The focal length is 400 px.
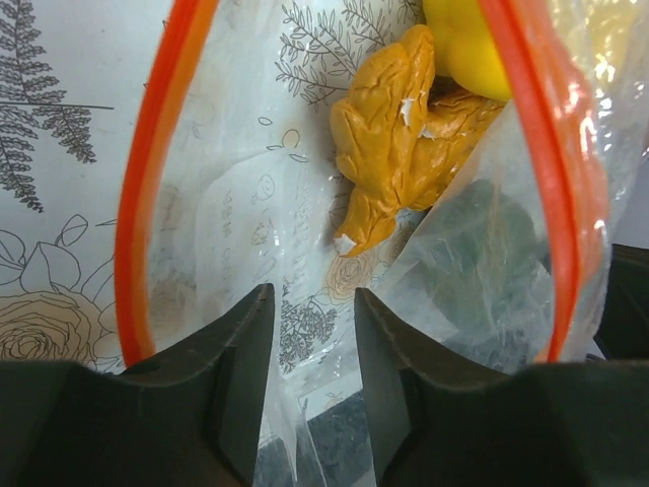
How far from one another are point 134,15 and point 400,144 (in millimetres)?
106

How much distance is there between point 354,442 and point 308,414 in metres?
0.122

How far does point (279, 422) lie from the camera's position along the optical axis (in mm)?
231

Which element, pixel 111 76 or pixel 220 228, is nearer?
pixel 111 76

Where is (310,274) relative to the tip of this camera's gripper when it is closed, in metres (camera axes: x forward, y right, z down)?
(0.047, -0.001, -0.005)

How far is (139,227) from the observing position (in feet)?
0.419

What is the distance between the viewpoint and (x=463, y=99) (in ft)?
0.619

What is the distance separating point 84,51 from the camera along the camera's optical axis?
10.1 centimetres

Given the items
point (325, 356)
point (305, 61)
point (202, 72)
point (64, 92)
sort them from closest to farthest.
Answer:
point (64, 92) < point (202, 72) < point (305, 61) < point (325, 356)

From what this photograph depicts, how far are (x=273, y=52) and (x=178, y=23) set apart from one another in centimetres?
3.4

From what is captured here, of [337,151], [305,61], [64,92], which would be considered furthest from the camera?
[337,151]

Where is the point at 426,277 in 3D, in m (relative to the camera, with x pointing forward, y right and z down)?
(0.234, 0.065, 0.018)

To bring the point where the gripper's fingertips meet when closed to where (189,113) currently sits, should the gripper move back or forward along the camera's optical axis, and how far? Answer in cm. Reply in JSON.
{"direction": "back", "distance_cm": 2.4}

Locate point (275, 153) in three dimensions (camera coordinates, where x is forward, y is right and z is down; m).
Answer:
(0.153, -0.016, -0.036)

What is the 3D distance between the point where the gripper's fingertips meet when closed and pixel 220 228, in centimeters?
4.3

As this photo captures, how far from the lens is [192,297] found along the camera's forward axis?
0.508 ft

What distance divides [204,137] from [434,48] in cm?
10.8

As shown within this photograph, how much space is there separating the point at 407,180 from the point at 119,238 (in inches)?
4.81

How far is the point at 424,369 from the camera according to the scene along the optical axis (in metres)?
0.073

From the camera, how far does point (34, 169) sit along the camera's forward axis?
0.104 metres

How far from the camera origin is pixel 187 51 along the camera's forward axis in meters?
0.117

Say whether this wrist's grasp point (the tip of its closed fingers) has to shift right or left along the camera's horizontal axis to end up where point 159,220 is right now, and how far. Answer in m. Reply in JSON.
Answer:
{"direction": "left", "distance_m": 0.051}

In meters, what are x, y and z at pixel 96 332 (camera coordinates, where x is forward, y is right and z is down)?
(0.134, -0.075, 0.029)

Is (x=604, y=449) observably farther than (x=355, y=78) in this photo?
No

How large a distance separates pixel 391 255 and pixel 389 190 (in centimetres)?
7.2

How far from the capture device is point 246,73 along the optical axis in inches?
5.21
